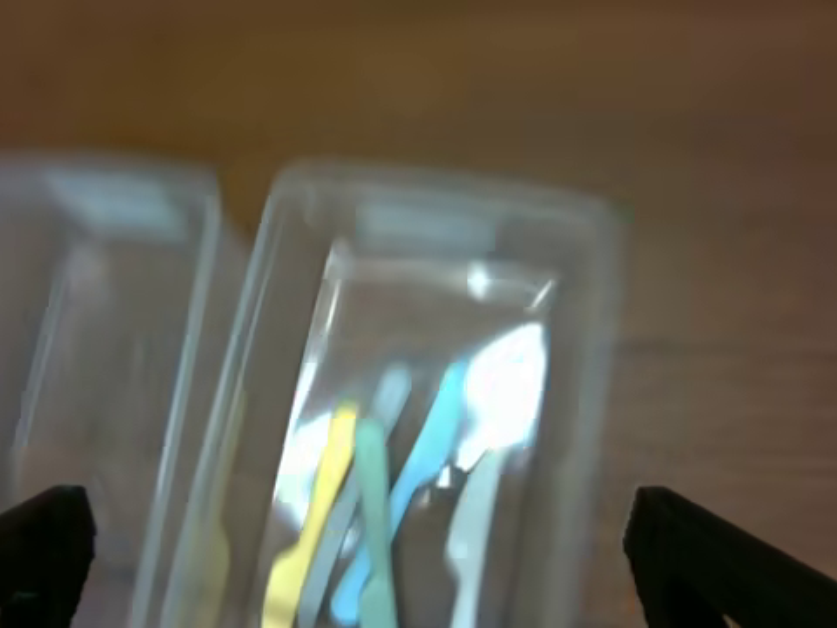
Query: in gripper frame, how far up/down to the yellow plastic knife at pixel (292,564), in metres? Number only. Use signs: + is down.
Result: 0.219
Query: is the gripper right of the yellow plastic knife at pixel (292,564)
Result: yes
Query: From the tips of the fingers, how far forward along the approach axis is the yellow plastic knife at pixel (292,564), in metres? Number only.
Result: 0.183
